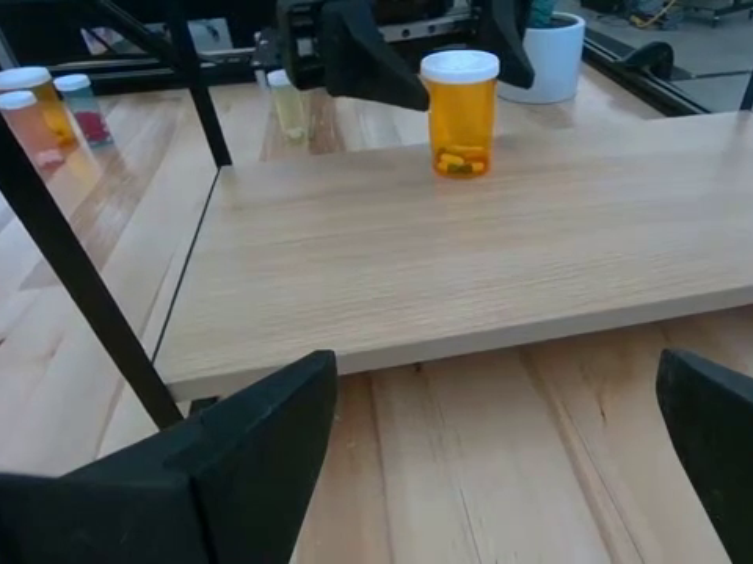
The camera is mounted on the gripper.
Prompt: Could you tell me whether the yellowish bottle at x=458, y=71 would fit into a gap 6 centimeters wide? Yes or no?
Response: yes

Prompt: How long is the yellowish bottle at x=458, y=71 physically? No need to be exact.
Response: 8 centimeters

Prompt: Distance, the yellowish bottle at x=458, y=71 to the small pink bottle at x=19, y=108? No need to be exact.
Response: 40 centimeters

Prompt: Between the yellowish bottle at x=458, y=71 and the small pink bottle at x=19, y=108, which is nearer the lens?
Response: the yellowish bottle

